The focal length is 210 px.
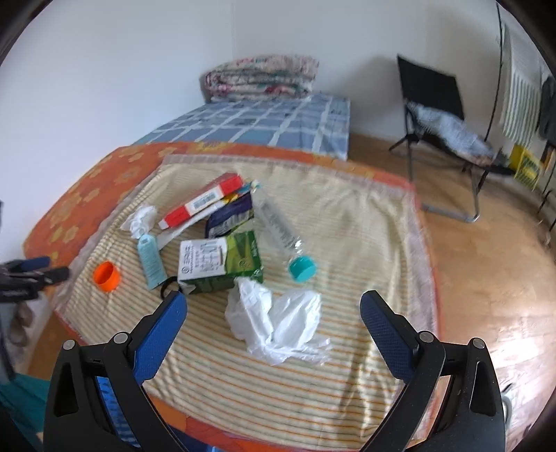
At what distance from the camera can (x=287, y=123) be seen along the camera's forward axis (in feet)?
2.669

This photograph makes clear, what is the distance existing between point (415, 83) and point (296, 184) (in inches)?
53.38

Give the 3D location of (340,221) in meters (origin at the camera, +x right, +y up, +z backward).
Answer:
(0.113, 0.016, -0.354)

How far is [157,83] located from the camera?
0.842 meters

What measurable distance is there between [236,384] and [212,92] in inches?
61.46

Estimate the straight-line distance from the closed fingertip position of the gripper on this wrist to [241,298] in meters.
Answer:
0.072

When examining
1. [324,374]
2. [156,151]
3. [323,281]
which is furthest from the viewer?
[156,151]

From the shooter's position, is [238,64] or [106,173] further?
[238,64]

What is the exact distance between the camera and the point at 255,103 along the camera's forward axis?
1155 mm

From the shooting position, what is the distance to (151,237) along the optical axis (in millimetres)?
316

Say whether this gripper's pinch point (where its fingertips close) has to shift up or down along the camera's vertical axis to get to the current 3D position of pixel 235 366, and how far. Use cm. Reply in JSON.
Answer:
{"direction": "down", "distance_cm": 11.6}

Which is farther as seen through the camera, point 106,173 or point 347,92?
point 347,92

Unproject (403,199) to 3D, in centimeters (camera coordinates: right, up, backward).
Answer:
(28.4, 6.9, -40.2)

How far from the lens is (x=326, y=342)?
221 mm

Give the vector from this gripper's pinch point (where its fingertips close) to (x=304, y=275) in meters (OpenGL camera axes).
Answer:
(0.037, -0.018, -0.125)

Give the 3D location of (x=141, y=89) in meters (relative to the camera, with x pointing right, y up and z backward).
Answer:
(-0.680, 0.725, -0.761)

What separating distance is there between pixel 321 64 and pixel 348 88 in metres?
0.290

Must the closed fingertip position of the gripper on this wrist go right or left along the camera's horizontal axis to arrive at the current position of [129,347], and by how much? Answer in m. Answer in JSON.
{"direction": "left", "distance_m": 0.056}

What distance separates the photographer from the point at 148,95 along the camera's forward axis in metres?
0.817

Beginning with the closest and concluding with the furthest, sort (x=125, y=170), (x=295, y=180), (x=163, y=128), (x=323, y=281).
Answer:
(x=323, y=281)
(x=295, y=180)
(x=125, y=170)
(x=163, y=128)

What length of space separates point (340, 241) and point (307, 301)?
0.510 feet

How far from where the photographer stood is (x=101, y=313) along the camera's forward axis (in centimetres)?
22.9

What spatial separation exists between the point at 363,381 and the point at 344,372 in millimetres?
26

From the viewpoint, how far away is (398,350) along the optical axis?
64mm

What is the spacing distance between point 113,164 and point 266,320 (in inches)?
32.36

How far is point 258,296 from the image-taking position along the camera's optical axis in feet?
0.630
